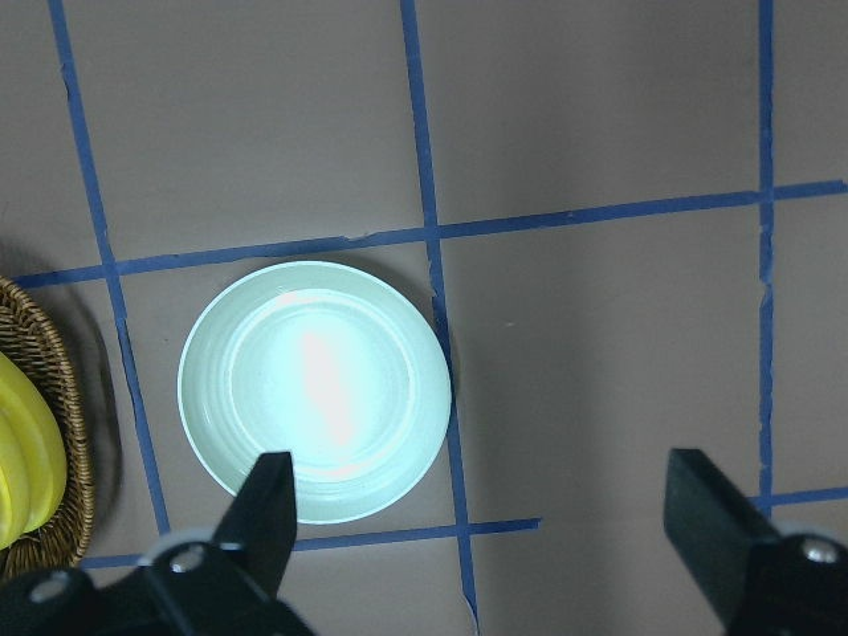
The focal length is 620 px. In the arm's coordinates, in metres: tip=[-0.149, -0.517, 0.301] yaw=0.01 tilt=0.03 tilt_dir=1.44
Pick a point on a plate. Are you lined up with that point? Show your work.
Plate: at (310, 361)
Spot straight below the gripper: (457, 296)
Offset right in the image ≈ -0.109 m
Offset up in the image ≈ -0.045 m
Image right, in the arm's axes = (cos(yaw), sin(yaw)) = (cos(0.01), sin(0.01)) = (1.000, 0.010)
Image up, in the arm's axes = (-sin(yaw), cos(yaw)) = (-0.010, 1.000)
Move = offset right × image right + offset up × image up = -0.109 × (1.000, 0.010) + (-0.045) × (-0.010, 1.000) = (-0.109, -0.046) m
Goal = tip + move = (-0.149, -0.517) + (-0.109, -0.046) = (-0.258, -0.563) m
Length of the move = √((-0.109)² + (-0.046)²) = 0.118 m
Lined up (within 0.02 m)? 0.118 ≥ 0.02, so no
